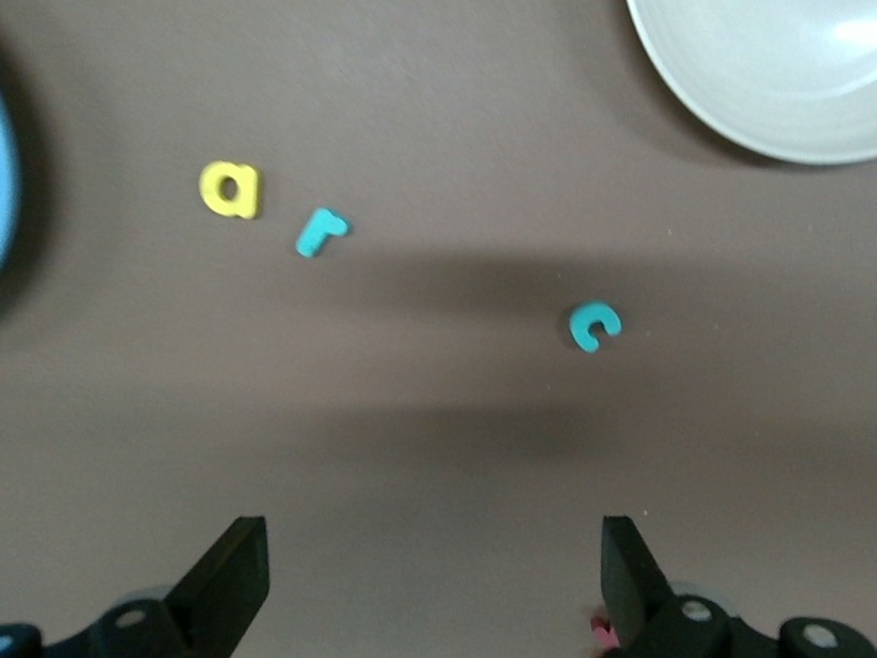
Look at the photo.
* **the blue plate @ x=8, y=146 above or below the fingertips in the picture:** above
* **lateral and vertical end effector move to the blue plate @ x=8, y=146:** left: 18.5 cm, up: 12.6 cm
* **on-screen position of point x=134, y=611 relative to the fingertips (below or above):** below
